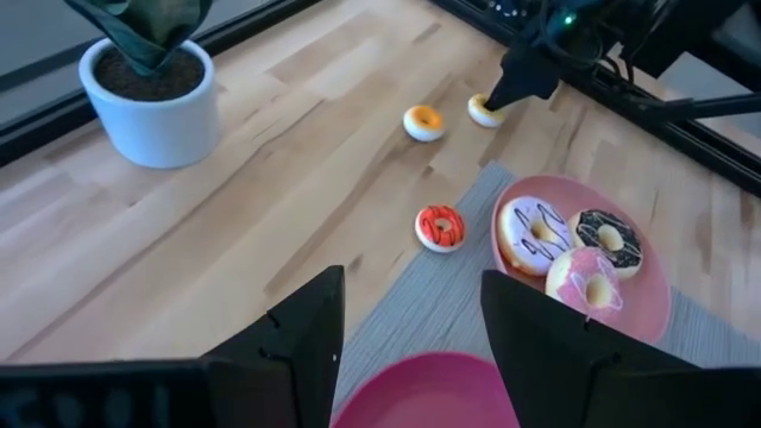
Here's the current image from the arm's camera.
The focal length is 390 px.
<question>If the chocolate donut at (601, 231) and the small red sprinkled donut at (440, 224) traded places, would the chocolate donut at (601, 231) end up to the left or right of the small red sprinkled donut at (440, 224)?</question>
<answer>Left.</answer>
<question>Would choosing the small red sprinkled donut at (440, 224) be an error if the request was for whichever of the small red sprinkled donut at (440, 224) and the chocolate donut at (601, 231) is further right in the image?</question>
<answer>Yes.</answer>
